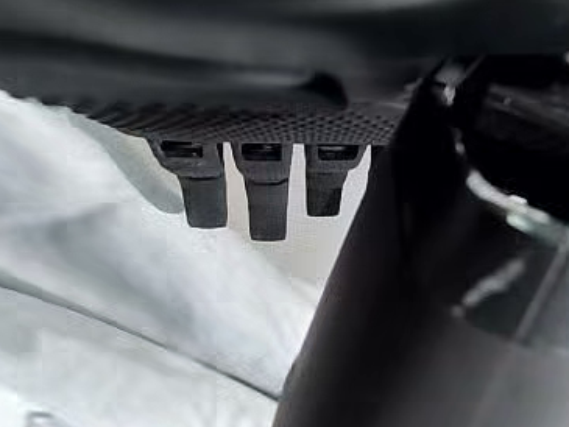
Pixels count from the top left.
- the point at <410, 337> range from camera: 6.4 cm
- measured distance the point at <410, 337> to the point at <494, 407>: 1.4 cm
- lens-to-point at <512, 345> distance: 5.8 cm
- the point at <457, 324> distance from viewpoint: 6.0 cm
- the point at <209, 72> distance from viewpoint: 6.2 cm
